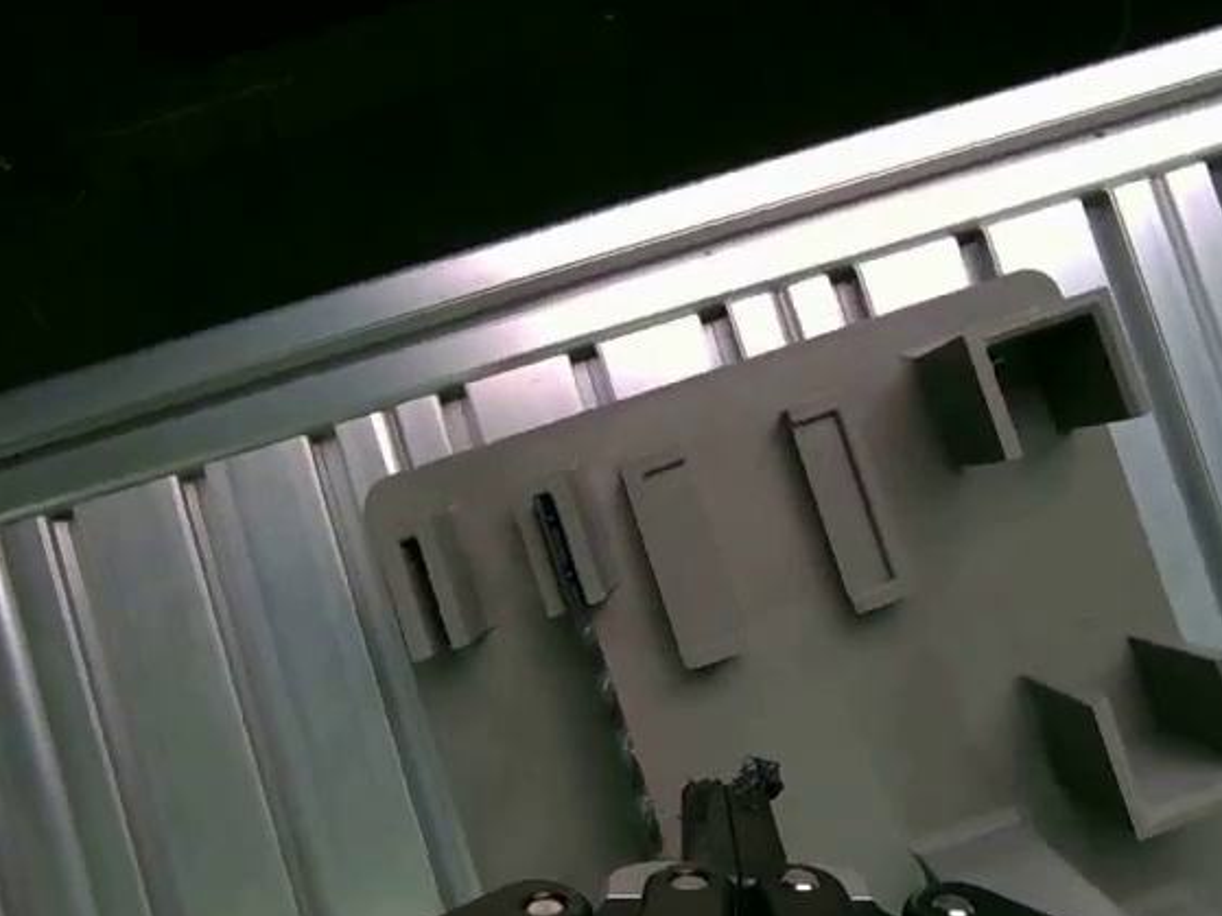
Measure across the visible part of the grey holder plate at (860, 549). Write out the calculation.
Real size ≈ 20.5 cm
Opposite edges: (469, 833), (1167, 605)
Size in the image = √((1167 - 469)² + (833 - 605)²) = 734 px
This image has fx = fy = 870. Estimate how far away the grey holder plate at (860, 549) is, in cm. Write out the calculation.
Depth = focal length · real size / size in the image = 870 · 20.5 / 734 = 24.3 cm
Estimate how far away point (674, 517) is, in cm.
23.2
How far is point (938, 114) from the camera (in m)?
0.252
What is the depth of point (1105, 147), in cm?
25.4
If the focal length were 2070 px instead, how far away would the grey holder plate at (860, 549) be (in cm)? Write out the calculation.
Depth = focal length · real size / size in the image = 2070 · 20.5 / 734 = 57.8 cm
